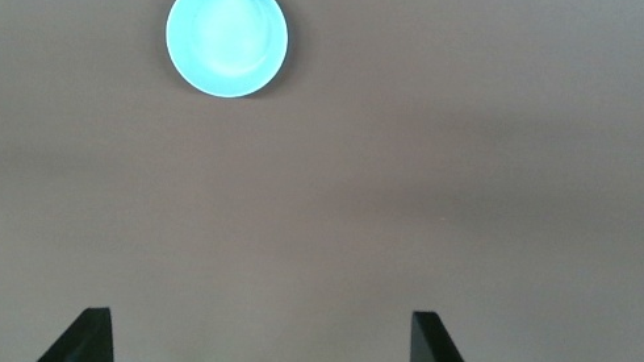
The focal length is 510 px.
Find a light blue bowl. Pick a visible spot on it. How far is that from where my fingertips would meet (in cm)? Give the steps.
Where the fingertips would meet: pixel (266, 323), depth ~ 16.4 cm
Light blue bowl: pixel (225, 26), depth ~ 54.1 cm
Forward = object depth - fingertip depth = 54.1 - 16.4 = 37.7 cm
Right of the fingertips ~ -6.9 cm
Down from the fingertips ~ -17.7 cm
Total distance = sqrt(forward**2 + right**2 + down**2) = sqrt(37.7**2 + (-6.9)**2 + (-17.7)**2) = 42.2 cm
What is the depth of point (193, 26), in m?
0.54
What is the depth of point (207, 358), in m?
0.67
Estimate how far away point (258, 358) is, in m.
0.67
